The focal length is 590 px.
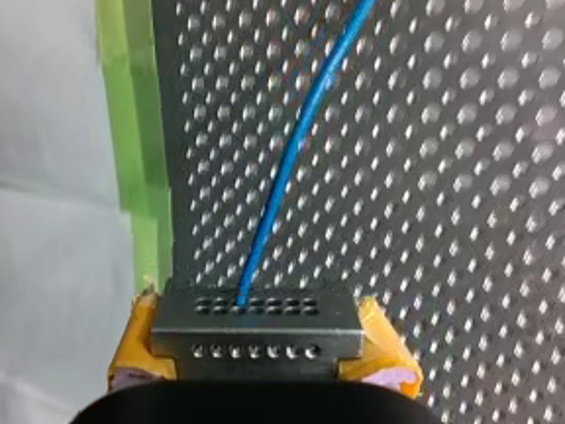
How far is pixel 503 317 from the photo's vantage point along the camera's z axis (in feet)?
1.19

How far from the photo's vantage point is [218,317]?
0.381 ft

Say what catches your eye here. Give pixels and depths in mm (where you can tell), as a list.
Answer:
- grey metal connector (256,326): 113 mm
- blue cable (297,142)

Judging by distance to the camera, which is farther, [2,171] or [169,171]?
[2,171]

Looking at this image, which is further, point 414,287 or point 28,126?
point 28,126

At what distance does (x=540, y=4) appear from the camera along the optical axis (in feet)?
1.04

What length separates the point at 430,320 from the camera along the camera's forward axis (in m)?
0.38

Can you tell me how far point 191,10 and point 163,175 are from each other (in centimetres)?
12.1

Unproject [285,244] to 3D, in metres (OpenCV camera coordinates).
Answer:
(0.002, 0.023, 0.416)

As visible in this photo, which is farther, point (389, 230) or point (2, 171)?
point (2, 171)

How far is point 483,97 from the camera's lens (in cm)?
34.0

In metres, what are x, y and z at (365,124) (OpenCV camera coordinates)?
(0.051, -0.054, 0.371)

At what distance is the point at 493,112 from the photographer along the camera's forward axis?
1.107 feet

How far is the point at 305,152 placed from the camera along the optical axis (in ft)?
1.29

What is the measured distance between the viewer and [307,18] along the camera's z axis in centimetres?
37.1

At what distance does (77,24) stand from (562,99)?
1.115 feet

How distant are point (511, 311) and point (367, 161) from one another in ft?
0.41

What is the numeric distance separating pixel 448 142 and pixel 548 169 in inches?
2.15
